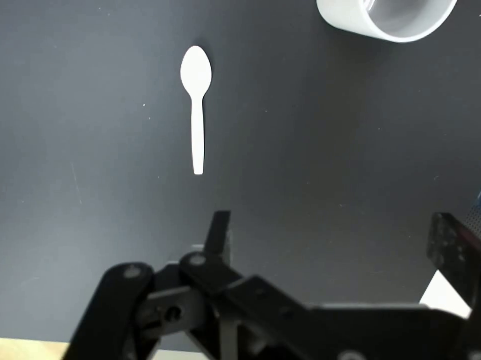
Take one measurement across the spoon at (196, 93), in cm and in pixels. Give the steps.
True size ≈ 14.7 cm
Edge pixels: (196, 45), (196, 174)
Apparent size = 174 − 45 = 129 px
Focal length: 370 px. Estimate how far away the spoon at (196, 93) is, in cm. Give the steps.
Distance from the camera = focal length × true size / apparent size = 370 × 14.7 / 129 = 42.2 cm
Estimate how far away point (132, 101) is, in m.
0.40
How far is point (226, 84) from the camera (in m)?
0.41
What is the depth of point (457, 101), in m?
0.47
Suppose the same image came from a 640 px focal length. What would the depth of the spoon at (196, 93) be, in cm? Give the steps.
Distance from the camera = focal length × true size / apparent size = 640 × 14.7 / 129 = 72.9 cm
